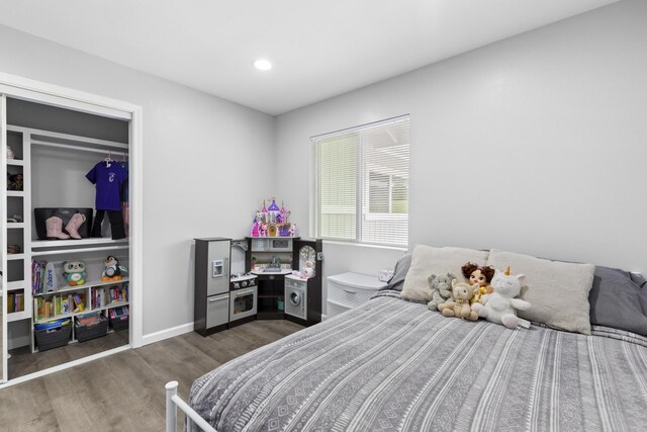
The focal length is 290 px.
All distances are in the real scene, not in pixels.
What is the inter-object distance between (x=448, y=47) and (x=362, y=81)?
0.88 metres

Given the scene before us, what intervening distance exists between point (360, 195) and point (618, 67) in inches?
85.3

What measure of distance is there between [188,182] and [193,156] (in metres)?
0.30

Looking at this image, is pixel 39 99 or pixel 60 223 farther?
pixel 60 223

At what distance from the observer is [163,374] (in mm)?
2336

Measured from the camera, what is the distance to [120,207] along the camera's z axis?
3076 millimetres

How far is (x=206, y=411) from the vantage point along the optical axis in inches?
43.7

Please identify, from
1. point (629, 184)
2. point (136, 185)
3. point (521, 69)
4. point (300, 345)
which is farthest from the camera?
point (136, 185)

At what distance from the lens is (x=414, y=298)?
2.10 meters

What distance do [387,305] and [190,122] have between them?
2745mm

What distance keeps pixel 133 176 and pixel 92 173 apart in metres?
0.65

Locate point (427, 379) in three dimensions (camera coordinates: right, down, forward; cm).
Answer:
(39, 62, 112)

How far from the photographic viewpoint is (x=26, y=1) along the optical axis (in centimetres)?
189

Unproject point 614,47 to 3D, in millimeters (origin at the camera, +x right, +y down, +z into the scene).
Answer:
(1877, -1090, 1898)

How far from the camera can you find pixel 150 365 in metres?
2.47

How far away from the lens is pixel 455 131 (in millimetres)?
2531

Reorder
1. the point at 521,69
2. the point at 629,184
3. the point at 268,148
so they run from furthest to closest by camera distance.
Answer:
1. the point at 268,148
2. the point at 521,69
3. the point at 629,184

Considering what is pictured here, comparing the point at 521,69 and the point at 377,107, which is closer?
the point at 521,69

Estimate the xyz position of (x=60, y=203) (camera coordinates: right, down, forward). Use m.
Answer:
(-2.66, -0.12, 2.97)

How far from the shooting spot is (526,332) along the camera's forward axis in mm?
1622

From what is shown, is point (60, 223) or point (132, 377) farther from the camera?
point (60, 223)

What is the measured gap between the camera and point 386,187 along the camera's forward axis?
10.1 feet

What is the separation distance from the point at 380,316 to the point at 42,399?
2.37 meters
